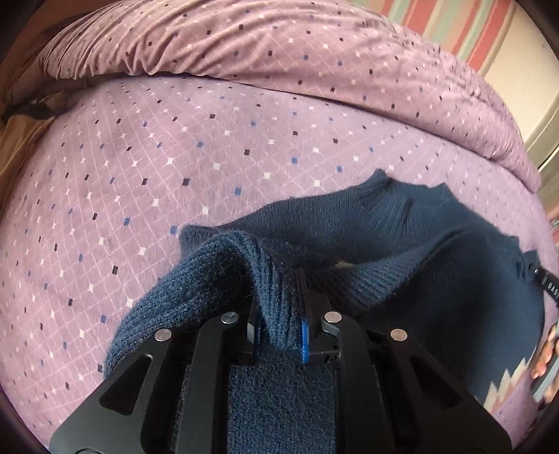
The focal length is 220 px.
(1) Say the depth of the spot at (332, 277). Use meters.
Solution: 0.136 meters, roughly.
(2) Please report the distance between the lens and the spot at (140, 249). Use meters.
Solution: 0.169 meters.
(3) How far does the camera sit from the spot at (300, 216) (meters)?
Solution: The camera is 0.190 meters from the spot at (300, 216).
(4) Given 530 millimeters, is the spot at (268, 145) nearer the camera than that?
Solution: yes
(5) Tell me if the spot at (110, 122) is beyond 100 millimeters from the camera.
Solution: yes
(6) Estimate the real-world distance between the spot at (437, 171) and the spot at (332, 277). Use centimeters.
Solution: Approximately 28.7 centimeters.
